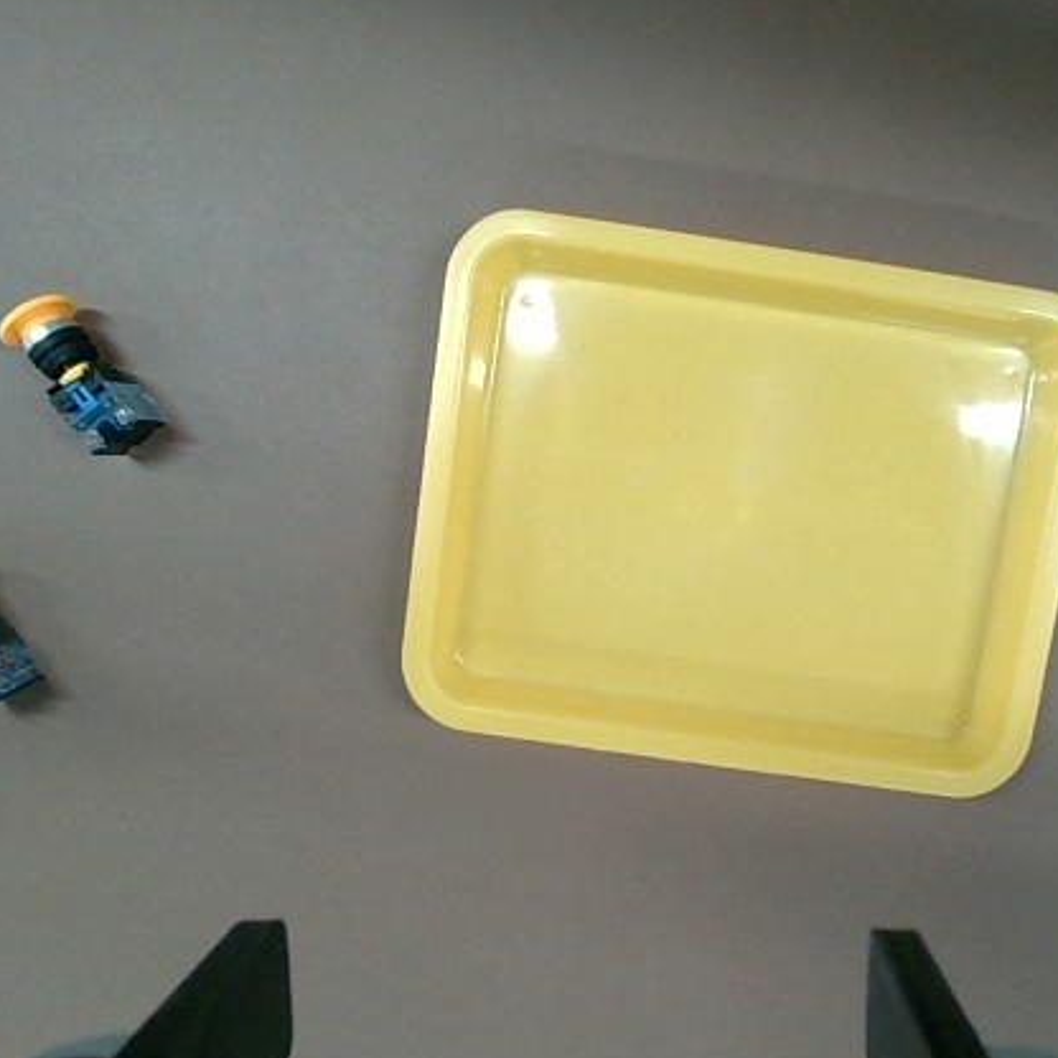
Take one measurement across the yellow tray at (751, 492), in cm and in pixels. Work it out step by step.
True span ≈ 26.7 cm
Edge pixels: (712, 764), (784, 251)
Span in pixels = √((784 - 712)² + (764 - 251)²) = 518 px
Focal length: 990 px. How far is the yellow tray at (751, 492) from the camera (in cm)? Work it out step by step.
Depth = focal length · true span / span in pixels = 990 · 26.7 / 518 = 51.0 cm
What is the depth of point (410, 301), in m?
0.516
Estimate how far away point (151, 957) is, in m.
0.557
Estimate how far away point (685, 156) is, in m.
0.509
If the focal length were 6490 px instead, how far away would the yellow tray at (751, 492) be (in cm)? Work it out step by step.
Depth = focal length · true span / span in pixels = 6490 · 26.7 / 518 = 334.5 cm
